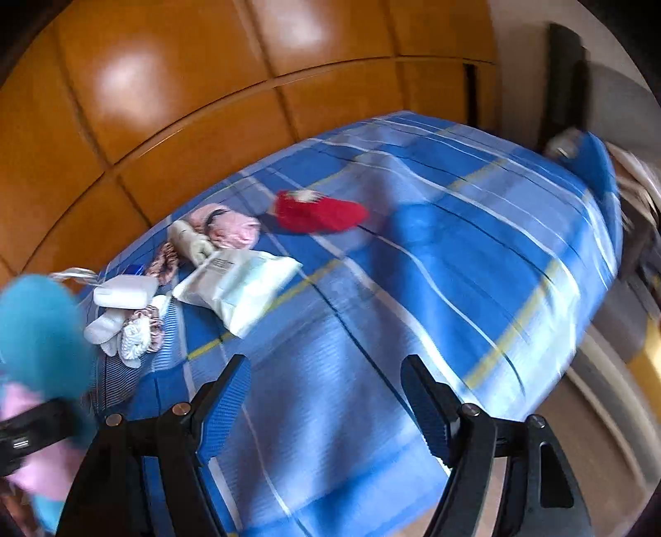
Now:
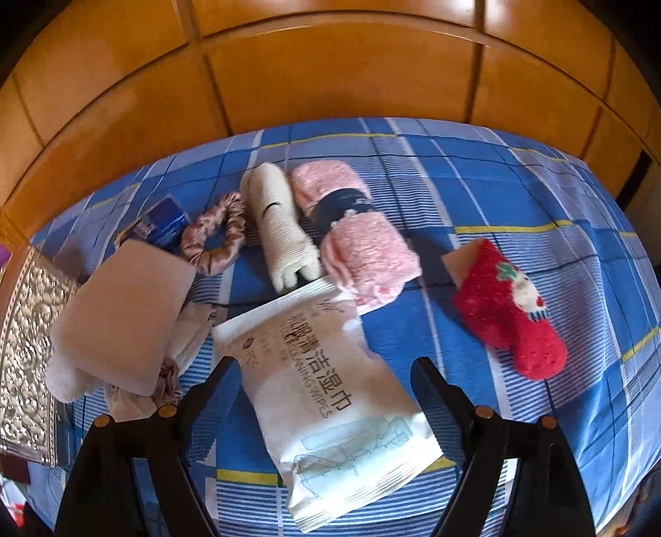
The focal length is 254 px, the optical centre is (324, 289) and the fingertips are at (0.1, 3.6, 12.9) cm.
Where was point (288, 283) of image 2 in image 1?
[200, 258]
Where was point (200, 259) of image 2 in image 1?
[158, 277]
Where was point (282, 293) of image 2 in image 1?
[199, 264]
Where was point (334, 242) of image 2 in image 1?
[213, 231]
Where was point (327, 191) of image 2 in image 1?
[205, 216]
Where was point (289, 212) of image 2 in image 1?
[190, 231]
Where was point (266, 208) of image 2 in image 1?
[179, 236]
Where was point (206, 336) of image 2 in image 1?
[171, 298]
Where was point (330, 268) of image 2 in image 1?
[215, 242]
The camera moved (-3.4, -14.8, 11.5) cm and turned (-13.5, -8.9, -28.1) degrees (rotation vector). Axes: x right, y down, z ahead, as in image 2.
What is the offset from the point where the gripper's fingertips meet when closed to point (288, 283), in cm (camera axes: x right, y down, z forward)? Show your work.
Match in image 1: (200, 258)
Lens distortion: too large to triangulate
Depth: about 14.8 cm
Right of the camera = (x - centre x) * depth / focal length = (288 - 324) * 14.8 / 254 = -2.1 cm
Down from the camera = (y - centre y) * depth / focal length = (283 - 289) * 14.8 / 254 = -0.3 cm
From the fingertips = (right, down, depth) - fingertips = (-2.1, -0.3, 14.8) - (0.1, 3.6, 12.9) = (-2.2, -3.9, 1.9) cm
Is that point where the fingertips would close? no
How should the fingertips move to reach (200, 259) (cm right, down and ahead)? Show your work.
Match in image 1: (158, 277)
Lens distortion: too large to triangulate
Depth: about 17.1 cm
Right of the camera: about -9.1 cm
Down from the camera: about -2.2 cm
From the fingertips = (right, down, depth) - fingertips = (-9.1, -2.2, 17.1) - (0.1, 3.6, 12.9) = (-9.2, -5.8, 4.2) cm
Is that point where the fingertips would close? no
